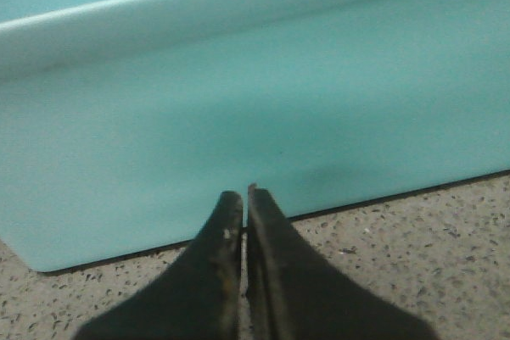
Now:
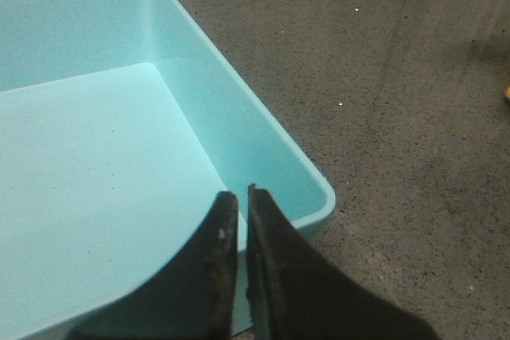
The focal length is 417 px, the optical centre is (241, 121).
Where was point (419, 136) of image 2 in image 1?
out of view
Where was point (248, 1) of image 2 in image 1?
out of view
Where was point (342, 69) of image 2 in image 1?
out of view
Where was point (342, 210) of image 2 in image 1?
out of view
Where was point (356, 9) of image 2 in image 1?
out of view
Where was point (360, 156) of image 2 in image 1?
out of view
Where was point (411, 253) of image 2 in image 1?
out of view
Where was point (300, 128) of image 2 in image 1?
out of view
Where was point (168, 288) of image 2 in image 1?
on the gripper
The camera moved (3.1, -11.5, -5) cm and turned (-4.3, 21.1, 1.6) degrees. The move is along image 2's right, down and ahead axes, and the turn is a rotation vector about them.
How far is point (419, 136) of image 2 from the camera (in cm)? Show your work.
Same point in image 1: out of view, so can't triangulate
Estimated depth: about 39.4 cm
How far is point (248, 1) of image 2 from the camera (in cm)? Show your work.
Same point in image 1: out of view, so can't triangulate
Estimated depth: about 59.1 cm
